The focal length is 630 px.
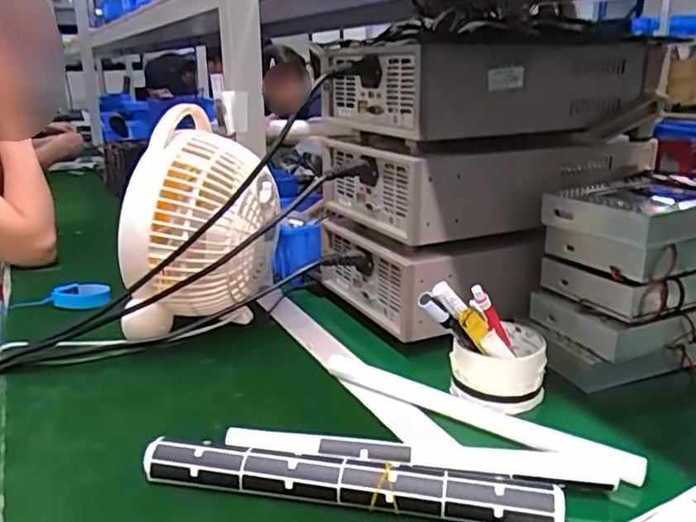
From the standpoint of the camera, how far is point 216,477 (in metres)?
0.465

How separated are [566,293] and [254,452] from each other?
1.231 feet

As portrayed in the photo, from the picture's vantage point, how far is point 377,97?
0.687 metres

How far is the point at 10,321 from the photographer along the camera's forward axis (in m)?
0.842

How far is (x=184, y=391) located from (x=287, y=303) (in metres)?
0.250

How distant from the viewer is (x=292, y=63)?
8.550ft

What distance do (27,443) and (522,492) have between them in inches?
15.81

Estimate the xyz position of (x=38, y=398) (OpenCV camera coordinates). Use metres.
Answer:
(-0.296, 0.132, 0.601)

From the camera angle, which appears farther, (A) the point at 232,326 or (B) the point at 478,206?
(A) the point at 232,326

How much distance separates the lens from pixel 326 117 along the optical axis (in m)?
0.789

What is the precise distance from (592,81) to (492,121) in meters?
0.140

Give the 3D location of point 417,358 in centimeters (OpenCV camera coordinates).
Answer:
(8.0, 11.1, 71.4)

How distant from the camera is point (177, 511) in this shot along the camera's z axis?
44.7 cm

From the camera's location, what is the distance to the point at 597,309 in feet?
2.054

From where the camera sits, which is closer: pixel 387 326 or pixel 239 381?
pixel 239 381

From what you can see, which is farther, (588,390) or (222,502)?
(588,390)

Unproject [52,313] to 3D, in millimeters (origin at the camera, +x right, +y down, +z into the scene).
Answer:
(-392, 70, 832)

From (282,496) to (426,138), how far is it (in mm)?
356

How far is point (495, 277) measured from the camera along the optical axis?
2.305 ft

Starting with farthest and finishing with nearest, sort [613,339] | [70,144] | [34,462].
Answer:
[70,144], [613,339], [34,462]

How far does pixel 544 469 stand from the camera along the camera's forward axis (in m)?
0.470

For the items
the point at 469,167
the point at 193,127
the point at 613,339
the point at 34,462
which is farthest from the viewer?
the point at 193,127

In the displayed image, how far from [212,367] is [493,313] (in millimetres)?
297
